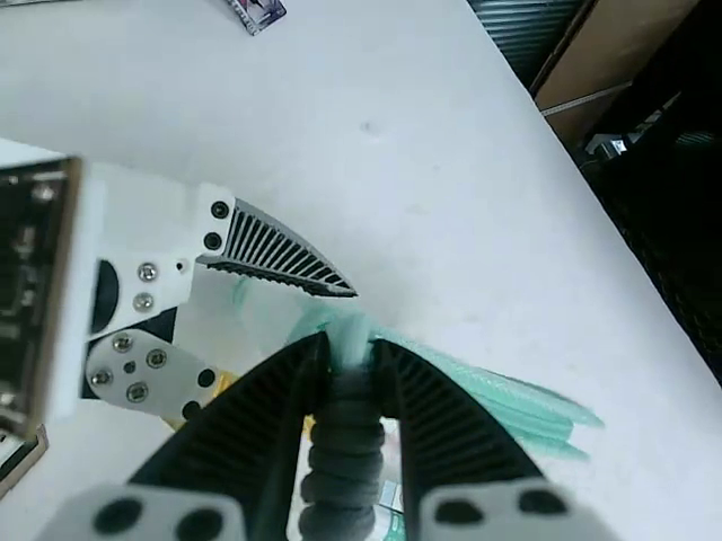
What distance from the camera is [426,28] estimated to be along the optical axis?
550 mm

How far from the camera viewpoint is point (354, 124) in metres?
0.464

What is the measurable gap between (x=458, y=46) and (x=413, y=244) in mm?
260

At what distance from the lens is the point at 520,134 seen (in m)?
0.532

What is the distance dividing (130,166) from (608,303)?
0.424m

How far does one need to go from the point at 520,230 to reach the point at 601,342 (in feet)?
0.402

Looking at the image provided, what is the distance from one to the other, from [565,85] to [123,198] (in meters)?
1.260

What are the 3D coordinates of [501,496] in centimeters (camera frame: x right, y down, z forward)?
(2.0, 3.5, 8.0)

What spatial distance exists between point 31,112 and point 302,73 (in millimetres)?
218

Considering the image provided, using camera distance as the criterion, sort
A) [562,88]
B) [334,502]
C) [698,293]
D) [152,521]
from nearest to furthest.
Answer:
[152,521] → [334,502] → [698,293] → [562,88]

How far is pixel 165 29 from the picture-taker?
43.5 cm

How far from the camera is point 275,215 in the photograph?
0.399m

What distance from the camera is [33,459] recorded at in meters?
0.282

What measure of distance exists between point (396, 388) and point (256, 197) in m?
0.308

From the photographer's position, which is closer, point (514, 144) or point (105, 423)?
point (105, 423)

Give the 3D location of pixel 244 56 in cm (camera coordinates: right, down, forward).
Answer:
(-11.4, -19.0, 45.2)

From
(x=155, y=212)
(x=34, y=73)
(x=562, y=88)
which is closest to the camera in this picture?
(x=155, y=212)

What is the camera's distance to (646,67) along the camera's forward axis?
139.0 centimetres

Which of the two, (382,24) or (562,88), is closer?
(382,24)

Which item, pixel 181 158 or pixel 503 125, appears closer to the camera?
pixel 181 158

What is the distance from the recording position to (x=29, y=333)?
105 millimetres

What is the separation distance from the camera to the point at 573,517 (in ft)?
0.245

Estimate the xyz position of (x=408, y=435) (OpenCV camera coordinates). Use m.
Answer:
(0.007, 0.032, 0.100)
